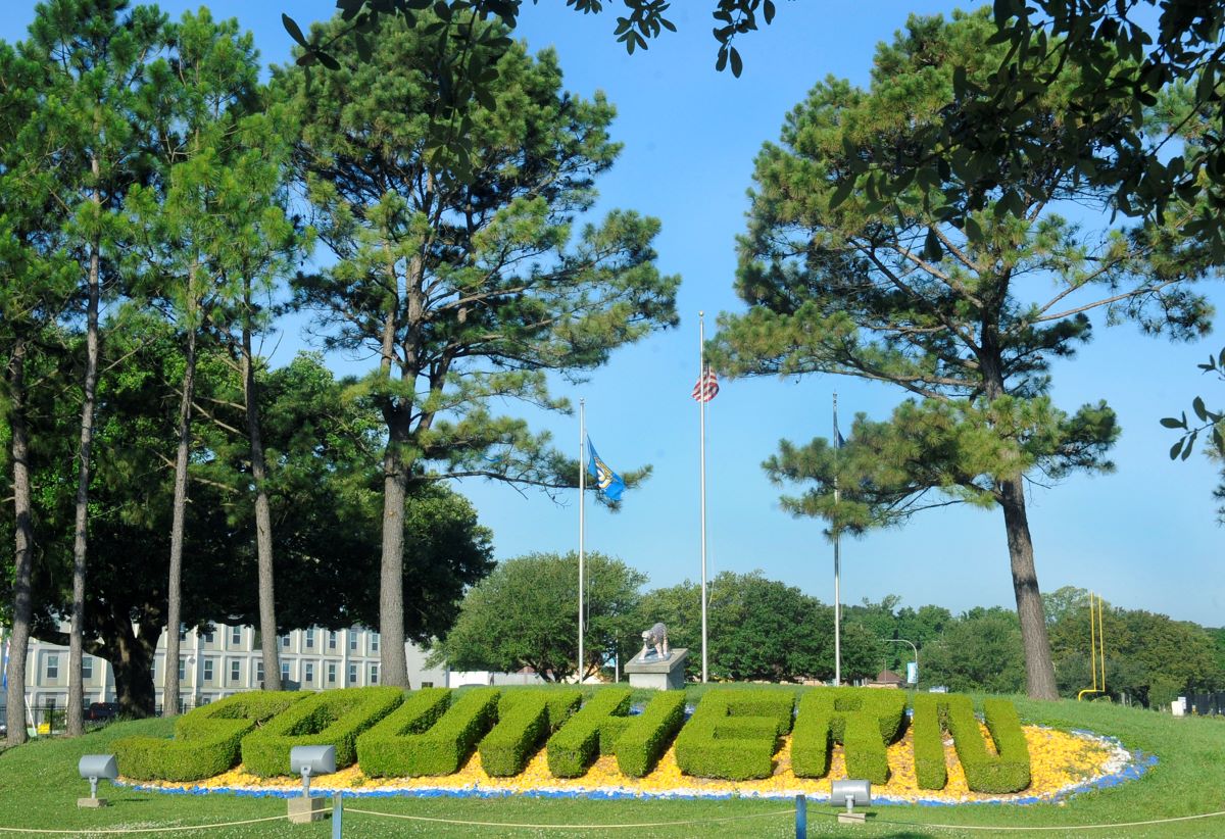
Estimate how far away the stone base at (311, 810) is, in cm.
1285.2
